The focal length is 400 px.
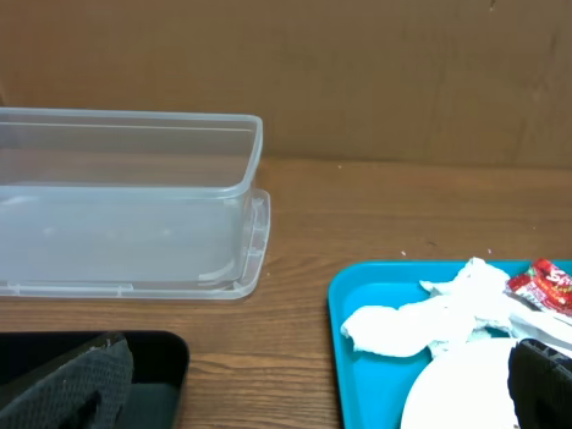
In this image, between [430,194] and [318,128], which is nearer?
[430,194]

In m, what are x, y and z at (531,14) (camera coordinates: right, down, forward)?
(0.320, -0.263, 0.486)

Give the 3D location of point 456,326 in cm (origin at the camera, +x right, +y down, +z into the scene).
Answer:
(12.7, 8.4, 28.5)

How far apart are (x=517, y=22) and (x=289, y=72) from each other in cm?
31.0

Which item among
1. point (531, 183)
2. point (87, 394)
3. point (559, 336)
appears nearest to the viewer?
point (87, 394)

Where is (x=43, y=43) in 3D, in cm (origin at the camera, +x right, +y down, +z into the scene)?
(-31.9, -22.6, 55.2)

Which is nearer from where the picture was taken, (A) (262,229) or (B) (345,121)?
(A) (262,229)

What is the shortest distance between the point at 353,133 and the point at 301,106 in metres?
0.087

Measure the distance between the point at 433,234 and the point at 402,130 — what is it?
0.205m

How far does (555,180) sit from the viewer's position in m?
0.560

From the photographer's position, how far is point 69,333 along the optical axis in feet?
0.871

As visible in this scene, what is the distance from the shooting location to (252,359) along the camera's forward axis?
11.58 inches

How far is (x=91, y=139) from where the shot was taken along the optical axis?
1.544 ft

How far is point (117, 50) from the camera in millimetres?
548

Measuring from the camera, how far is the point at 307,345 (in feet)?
1.001

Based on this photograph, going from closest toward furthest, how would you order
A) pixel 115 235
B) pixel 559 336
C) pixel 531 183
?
pixel 559 336, pixel 115 235, pixel 531 183

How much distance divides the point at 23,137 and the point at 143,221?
0.829 ft

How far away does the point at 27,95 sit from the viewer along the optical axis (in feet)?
1.942

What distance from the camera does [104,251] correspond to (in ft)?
1.126

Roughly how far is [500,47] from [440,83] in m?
0.090

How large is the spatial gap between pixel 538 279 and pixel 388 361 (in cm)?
16.3

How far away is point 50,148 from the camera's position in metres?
0.479

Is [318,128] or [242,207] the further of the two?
[318,128]
